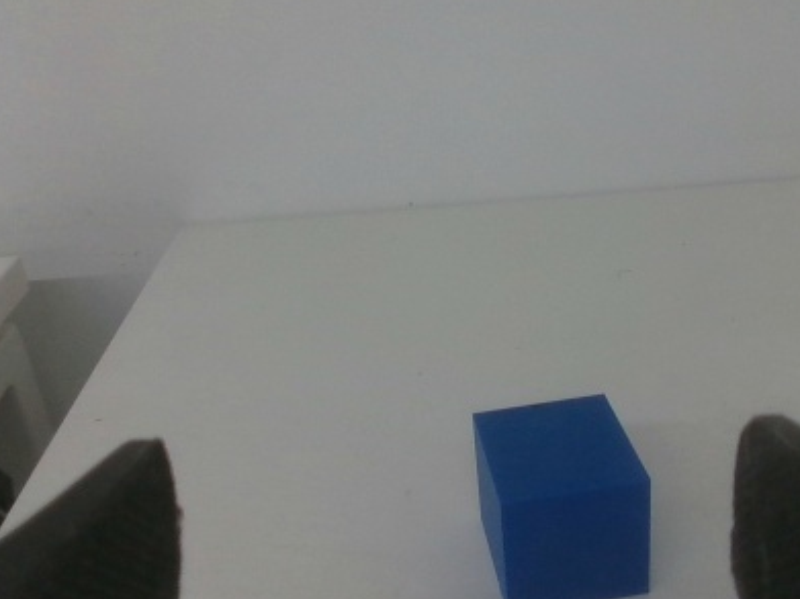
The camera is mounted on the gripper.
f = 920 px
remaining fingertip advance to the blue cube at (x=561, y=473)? Around 15.2 cm.
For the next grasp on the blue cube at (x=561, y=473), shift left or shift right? Right.
